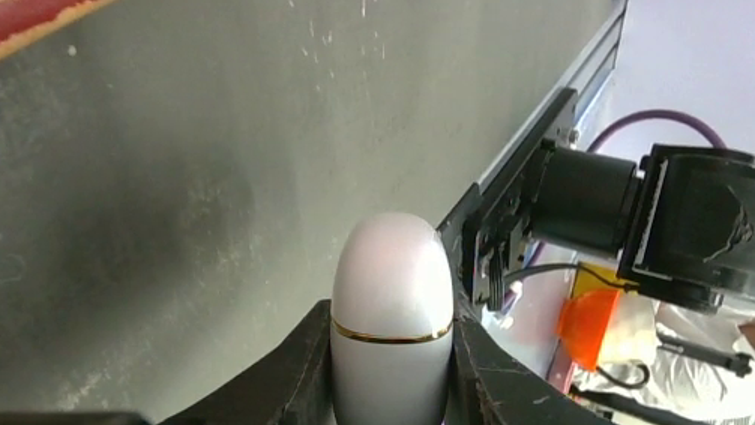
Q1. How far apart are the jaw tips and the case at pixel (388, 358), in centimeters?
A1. About 5.1 cm from the case at pixel (388, 358).

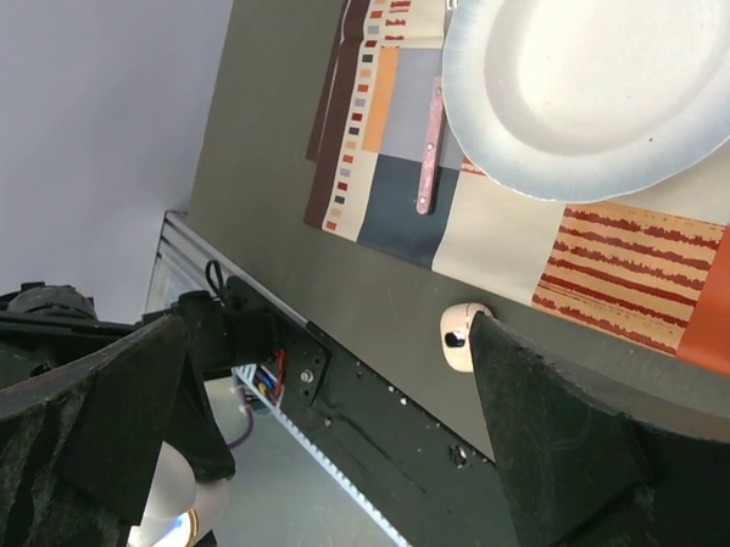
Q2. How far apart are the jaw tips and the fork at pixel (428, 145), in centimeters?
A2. About 29.7 cm from the fork at pixel (428, 145).

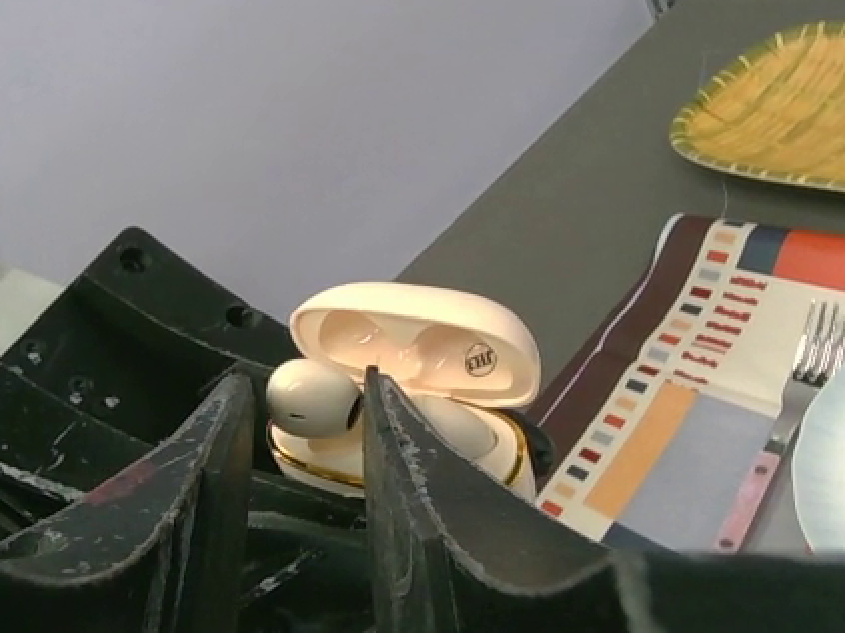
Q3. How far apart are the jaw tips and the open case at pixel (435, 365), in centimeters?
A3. About 2.6 cm from the open case at pixel (435, 365).

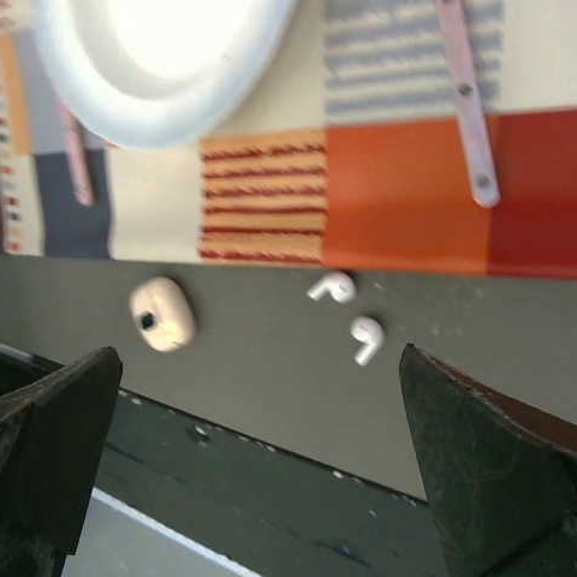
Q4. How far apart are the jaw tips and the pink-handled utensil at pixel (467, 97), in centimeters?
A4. About 17.7 cm from the pink-handled utensil at pixel (467, 97).

